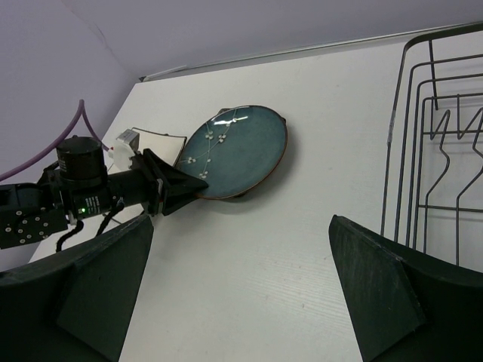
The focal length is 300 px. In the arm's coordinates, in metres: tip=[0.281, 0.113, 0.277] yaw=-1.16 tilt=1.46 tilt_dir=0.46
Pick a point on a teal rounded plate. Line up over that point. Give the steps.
Teal rounded plate: at (237, 148)
Where the gripper would land: (347, 312)
Offset right in the picture ≈ -0.138 m
Offset up in the picture ≈ 0.291 m
Picture right, in the arm's axes = (cos(yaw), sin(yaw)) = (cos(-1.16), sin(-1.16)) = (0.399, -0.917)
Picture up, in the arm's axes = (-sin(yaw), cos(yaw)) = (0.917, 0.399)
Move = offset right * picture right + offset up * picture up = -0.138 * (0.399, -0.917) + 0.291 * (0.917, 0.399) = (0.212, 0.243) m
New position = tip + move = (0.281, 0.113) + (0.212, 0.243) = (0.493, 0.356) m
Distance to move = sqrt(0.212^2 + 0.243^2) = 0.322 m
Lined up before the move (within 0.02 m)? 0.322 >= 0.02, so no
